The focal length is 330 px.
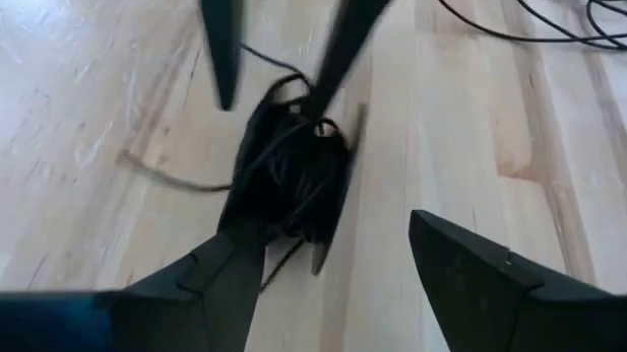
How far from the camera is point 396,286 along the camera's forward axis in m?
0.148

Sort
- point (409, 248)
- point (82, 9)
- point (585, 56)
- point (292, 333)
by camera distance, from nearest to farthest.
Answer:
point (292, 333) < point (409, 248) < point (82, 9) < point (585, 56)

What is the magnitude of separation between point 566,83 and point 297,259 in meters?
0.208

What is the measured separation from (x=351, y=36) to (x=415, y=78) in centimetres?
10.9

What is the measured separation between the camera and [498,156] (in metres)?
0.184

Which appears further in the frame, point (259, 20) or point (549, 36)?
point (549, 36)

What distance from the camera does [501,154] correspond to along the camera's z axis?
18.4 cm

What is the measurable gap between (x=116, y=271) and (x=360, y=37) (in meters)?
0.134

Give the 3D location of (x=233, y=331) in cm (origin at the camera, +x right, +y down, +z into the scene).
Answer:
(-1.8, 3.5, 7.4)

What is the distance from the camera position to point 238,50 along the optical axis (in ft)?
0.352

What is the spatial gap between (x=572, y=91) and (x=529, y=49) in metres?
0.039

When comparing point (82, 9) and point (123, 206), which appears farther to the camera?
point (82, 9)

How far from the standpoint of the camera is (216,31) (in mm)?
103

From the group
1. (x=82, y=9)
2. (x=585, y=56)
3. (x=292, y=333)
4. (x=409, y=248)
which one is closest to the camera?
(x=292, y=333)

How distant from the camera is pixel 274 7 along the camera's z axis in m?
0.212

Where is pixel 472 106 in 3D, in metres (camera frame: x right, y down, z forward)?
(0.095, -0.042, 0.197)

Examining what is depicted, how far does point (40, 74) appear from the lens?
172mm

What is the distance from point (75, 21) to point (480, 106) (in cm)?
24.6

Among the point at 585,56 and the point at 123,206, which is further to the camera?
the point at 585,56

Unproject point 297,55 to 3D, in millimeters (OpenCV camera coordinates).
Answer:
(-10, -73, 198)

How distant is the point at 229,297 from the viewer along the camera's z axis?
0.231ft

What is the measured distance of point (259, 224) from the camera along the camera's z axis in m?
0.092

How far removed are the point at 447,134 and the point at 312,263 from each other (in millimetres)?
106
